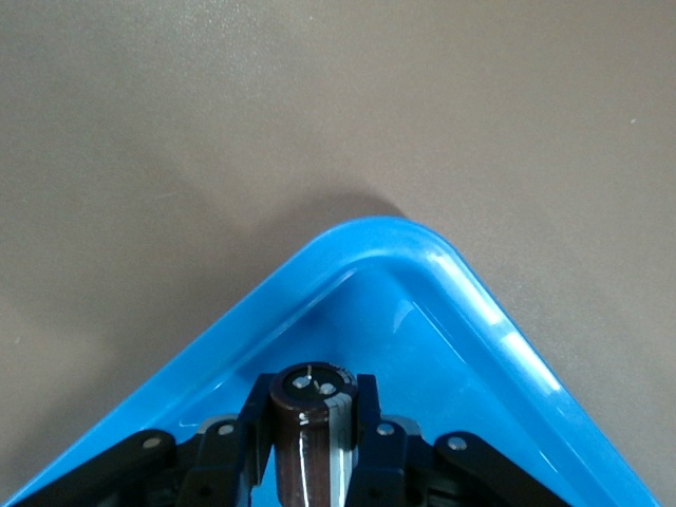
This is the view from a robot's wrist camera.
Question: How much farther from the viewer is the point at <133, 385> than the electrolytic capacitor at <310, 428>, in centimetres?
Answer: Close to 5.6 cm.

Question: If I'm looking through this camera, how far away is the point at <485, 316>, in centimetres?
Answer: Somewhere near 14.2 cm.

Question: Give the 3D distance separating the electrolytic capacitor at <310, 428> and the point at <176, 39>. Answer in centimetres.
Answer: Best guess: 14.6 cm.

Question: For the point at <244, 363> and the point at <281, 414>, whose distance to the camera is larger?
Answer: The point at <244, 363> is further away.

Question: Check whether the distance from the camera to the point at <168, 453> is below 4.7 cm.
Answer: No

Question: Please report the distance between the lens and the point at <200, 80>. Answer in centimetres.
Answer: I'd estimate 15.5 cm.

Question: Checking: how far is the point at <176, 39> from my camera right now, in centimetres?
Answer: I'd say 15.2 cm.

